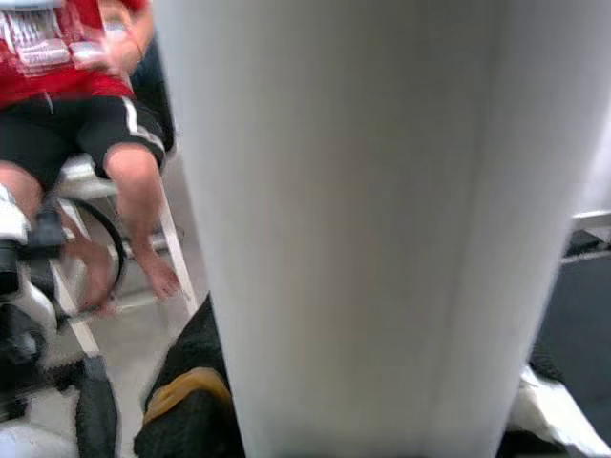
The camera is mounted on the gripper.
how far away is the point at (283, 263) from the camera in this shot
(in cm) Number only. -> 5.0
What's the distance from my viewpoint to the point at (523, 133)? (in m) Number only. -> 0.043
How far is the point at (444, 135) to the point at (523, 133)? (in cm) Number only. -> 0.9
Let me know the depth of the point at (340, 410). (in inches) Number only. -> 2.3
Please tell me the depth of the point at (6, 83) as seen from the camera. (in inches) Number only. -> 34.4
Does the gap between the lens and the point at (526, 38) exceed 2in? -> No.
